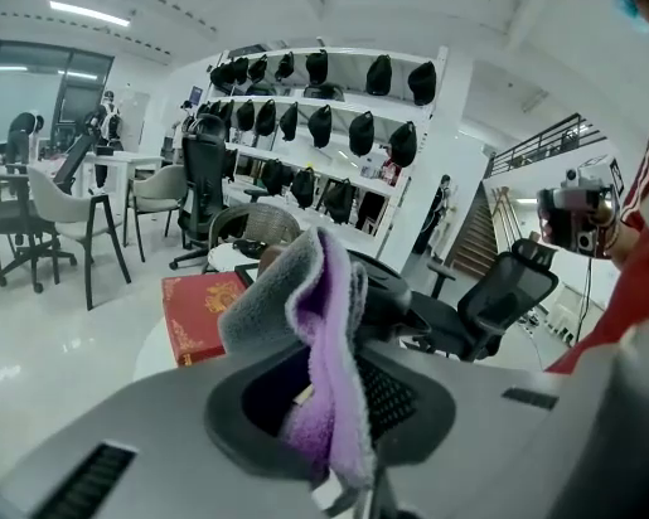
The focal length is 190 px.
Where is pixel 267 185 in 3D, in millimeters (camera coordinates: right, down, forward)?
(-395, -511, 1224)

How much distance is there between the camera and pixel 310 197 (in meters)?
1.17

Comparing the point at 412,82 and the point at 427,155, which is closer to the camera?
the point at 412,82

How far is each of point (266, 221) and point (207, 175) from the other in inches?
19.90

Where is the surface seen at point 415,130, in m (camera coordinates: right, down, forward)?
(0.502, -0.698, 0.843)

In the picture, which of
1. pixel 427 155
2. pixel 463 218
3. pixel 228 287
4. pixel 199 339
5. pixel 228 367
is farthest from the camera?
pixel 463 218

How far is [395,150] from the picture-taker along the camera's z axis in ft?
2.89

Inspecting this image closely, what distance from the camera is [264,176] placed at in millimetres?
1195

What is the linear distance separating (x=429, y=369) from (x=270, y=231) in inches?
49.49

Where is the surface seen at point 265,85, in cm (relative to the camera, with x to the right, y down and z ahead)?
(-55.2, -161.6, 130.2)

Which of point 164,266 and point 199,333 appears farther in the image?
point 164,266

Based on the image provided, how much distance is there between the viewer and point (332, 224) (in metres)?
1.51

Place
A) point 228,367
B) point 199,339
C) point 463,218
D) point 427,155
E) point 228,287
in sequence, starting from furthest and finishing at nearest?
point 463,218 > point 427,155 > point 228,287 > point 199,339 > point 228,367

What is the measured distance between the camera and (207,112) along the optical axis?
1.29m

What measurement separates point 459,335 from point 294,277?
1169 mm

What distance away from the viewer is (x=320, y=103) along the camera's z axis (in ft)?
3.26

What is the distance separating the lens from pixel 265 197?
1.37 metres

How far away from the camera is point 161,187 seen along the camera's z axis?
105.6 centimetres

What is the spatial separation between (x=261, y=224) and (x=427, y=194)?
49.87 inches

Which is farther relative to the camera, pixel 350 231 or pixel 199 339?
pixel 350 231

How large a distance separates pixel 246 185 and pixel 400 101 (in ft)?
5.19

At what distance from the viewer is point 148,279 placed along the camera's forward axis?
109.2 centimetres

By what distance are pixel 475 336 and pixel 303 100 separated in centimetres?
180.0
